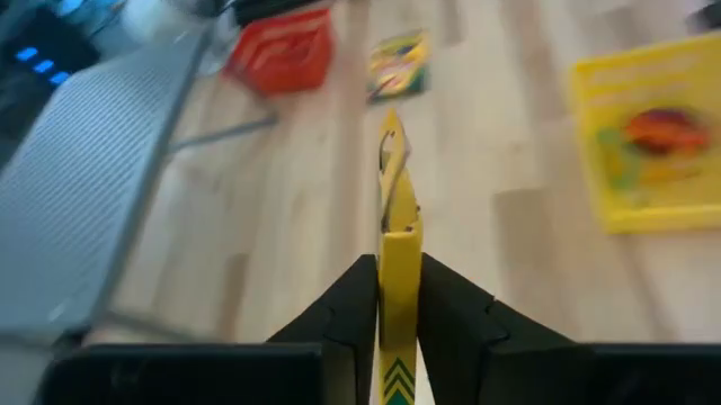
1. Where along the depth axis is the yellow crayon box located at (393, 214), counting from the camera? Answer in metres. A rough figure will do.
It's 0.09m away.
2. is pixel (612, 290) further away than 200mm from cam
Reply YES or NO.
YES
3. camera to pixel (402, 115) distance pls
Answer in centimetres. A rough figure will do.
Estimated at 44cm.
